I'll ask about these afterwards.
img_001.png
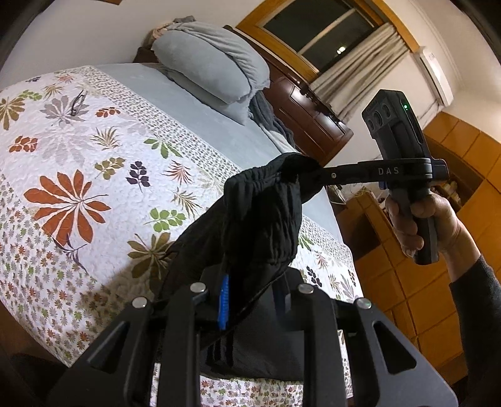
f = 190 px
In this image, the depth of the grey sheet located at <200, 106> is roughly 37.2 inches.
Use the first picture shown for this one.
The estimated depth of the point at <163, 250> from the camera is 12.9 inches.
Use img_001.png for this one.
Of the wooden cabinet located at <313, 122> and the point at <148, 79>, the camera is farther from the wooden cabinet located at <313, 122>.
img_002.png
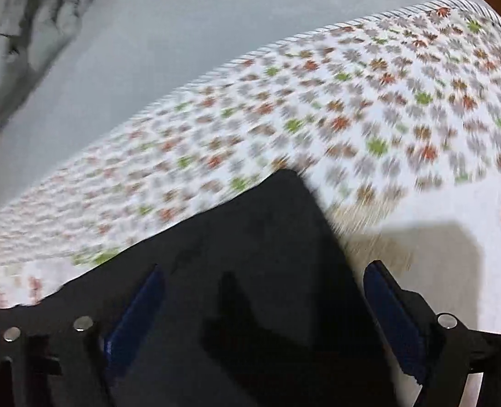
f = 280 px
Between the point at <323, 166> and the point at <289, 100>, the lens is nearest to the point at <323, 166>.
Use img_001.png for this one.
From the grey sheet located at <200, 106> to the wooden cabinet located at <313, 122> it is 52.4 inches.
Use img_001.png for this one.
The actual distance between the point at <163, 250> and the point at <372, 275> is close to 79.6 inches.
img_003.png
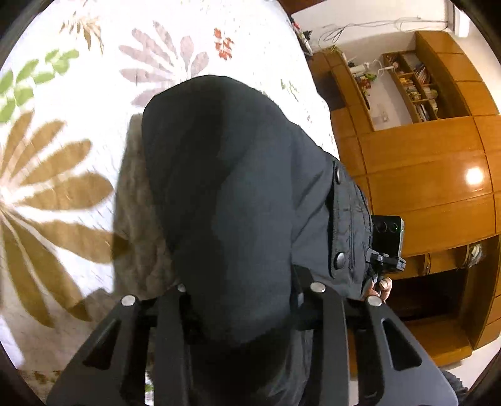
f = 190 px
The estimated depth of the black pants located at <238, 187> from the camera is 3.1 inches.
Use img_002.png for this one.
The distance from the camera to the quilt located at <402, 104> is 7.0 inches.
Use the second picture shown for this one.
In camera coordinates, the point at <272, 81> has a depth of 9.4 inches.
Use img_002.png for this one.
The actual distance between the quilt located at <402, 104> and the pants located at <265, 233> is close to 5.4 inches.
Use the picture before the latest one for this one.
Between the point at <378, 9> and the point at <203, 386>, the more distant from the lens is the point at <378, 9>.
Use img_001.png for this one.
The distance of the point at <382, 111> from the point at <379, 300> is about 76.5 inches.
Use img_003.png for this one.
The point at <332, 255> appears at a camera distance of 7.0 inches.
